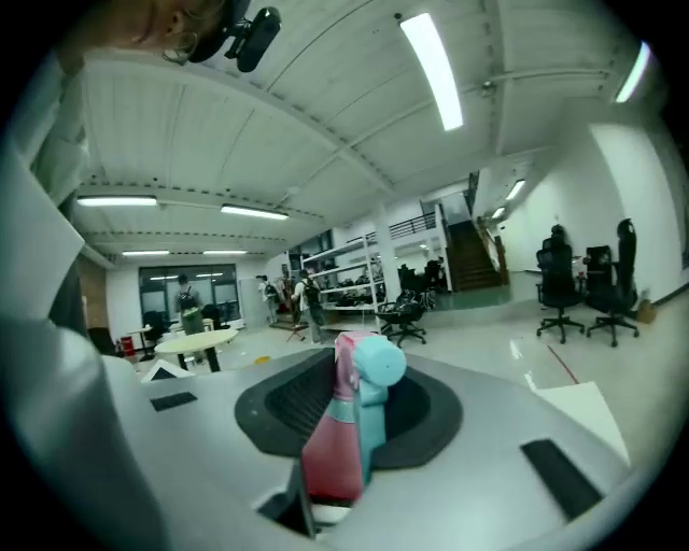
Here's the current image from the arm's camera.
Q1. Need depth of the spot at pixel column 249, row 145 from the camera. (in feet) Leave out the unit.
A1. 4.7

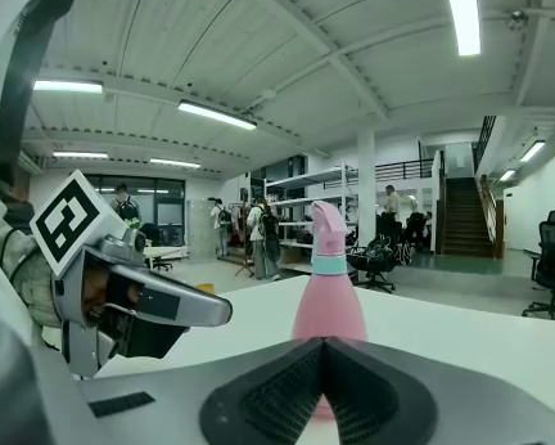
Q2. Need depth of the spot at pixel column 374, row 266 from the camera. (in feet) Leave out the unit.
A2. 7.3

